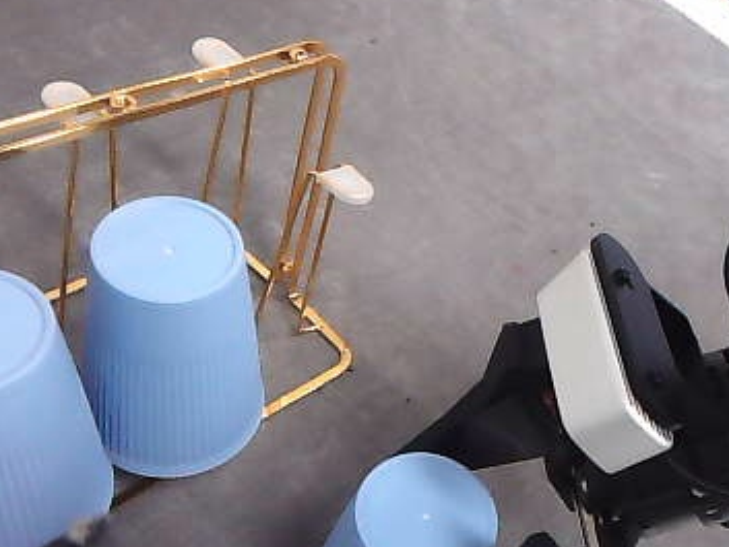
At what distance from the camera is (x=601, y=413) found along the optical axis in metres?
0.289

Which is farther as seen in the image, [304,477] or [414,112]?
[414,112]

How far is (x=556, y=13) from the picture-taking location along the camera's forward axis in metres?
0.922

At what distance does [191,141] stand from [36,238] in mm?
136

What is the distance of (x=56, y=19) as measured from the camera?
72.0 cm

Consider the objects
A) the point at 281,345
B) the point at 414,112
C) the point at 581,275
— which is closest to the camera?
the point at 581,275

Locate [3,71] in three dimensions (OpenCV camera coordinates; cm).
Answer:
(-23.7, -13.4, 66.5)

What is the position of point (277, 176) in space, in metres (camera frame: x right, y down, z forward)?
(-0.059, -0.066, 0.658)

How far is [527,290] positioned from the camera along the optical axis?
63.5cm

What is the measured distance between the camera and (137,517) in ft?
1.502

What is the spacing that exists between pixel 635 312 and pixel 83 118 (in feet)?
0.737

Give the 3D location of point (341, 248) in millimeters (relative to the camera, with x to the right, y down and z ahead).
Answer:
(-15, -16, 622)

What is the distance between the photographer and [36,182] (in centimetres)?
60.0

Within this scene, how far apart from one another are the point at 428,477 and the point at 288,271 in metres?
0.249

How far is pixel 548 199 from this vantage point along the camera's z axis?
2.333 ft

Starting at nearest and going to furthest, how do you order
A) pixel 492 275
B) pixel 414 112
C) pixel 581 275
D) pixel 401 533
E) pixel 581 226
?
pixel 581 275 < pixel 401 533 < pixel 492 275 < pixel 581 226 < pixel 414 112

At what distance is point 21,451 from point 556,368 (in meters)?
0.187

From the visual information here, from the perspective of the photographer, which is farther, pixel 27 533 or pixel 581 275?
pixel 27 533

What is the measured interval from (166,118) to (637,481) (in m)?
0.459

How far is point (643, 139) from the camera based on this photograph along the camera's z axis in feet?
2.633

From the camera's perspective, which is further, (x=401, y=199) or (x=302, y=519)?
(x=401, y=199)

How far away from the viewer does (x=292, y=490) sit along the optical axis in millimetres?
485

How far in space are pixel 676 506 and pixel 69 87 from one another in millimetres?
312
